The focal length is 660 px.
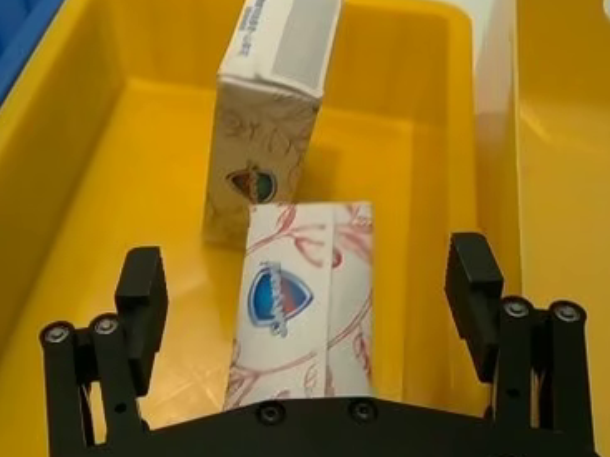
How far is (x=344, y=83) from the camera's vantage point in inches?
12.76

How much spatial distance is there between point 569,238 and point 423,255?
81 mm

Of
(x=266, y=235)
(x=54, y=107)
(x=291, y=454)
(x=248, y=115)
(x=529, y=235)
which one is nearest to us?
(x=291, y=454)

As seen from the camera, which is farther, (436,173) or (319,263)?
(436,173)

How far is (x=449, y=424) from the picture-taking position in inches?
4.71

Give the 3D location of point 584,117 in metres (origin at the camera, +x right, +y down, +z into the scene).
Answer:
(0.147, -0.059, 0.347)

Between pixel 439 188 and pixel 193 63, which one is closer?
pixel 439 188

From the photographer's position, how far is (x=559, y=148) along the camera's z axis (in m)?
0.341

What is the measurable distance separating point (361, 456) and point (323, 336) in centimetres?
4.4

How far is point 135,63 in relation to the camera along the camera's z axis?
327 millimetres

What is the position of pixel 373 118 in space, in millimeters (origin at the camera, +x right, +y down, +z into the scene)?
(35, -57, 340)

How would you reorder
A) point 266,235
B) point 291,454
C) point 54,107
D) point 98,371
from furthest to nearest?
point 54,107, point 266,235, point 98,371, point 291,454

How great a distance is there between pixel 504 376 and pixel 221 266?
16.1 centimetres

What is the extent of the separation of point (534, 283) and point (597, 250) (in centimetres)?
4.1

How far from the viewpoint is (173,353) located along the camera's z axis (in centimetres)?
25.9

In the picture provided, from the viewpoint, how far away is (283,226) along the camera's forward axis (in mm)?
174

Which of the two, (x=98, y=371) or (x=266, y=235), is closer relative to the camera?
(x=98, y=371)

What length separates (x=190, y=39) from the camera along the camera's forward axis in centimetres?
31.0

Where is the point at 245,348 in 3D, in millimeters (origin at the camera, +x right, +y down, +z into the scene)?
(-14, 28, 155)

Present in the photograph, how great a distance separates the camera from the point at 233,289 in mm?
278

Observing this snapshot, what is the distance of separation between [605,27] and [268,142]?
191 millimetres

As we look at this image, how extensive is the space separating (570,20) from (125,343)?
0.256m

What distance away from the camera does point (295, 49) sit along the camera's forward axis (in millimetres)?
192
